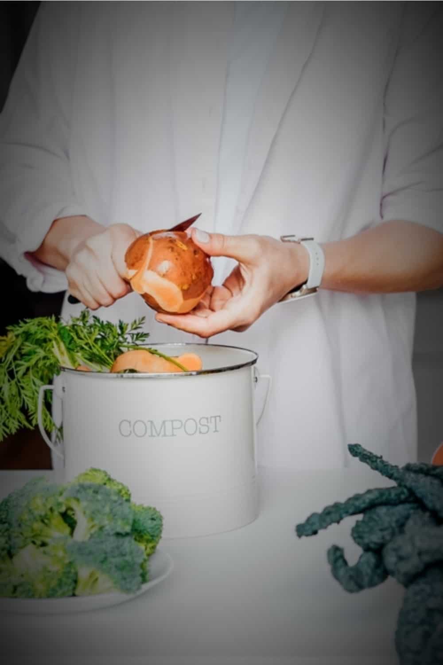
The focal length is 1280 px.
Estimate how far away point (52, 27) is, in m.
1.55
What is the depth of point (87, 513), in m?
0.98
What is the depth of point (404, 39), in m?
1.53
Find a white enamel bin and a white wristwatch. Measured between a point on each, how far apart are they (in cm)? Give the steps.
White enamel bin: at (170, 436), depth ≈ 109.8 cm
White wristwatch: at (312, 268), depth ≈ 142.1 cm
Offset in the image plane ≈ 21.7 cm
Depth offset = 142.1 − 109.8 = 32.3 cm
Straight-line distance = √(offset in the image plane² + depth offset²) = √(21.7² + 32.3²) = 38.9 cm
